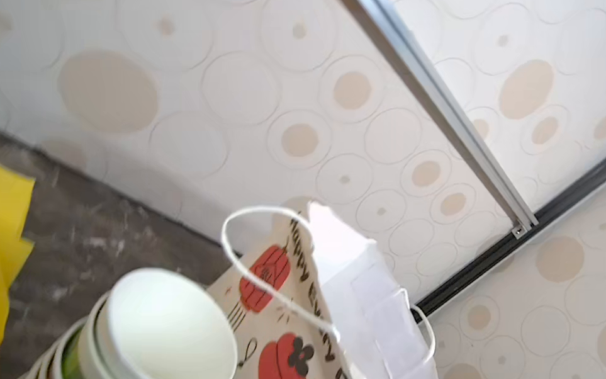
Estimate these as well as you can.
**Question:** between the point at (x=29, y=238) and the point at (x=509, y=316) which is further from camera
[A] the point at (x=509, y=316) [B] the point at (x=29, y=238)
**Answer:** [A] the point at (x=509, y=316)

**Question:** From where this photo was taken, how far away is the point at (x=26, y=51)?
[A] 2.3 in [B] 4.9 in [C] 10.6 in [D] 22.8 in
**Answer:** [D] 22.8 in

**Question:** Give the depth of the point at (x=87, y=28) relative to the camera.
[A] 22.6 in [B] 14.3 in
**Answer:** [A] 22.6 in

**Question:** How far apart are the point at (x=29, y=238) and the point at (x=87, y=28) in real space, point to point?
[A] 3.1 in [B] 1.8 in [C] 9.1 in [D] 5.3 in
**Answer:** [C] 9.1 in

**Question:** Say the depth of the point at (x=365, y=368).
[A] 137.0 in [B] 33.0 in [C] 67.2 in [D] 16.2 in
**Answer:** [D] 16.2 in

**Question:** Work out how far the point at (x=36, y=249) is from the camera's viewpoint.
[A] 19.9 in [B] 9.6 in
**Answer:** [A] 19.9 in

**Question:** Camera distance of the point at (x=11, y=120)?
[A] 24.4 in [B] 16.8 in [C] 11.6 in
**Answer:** [A] 24.4 in

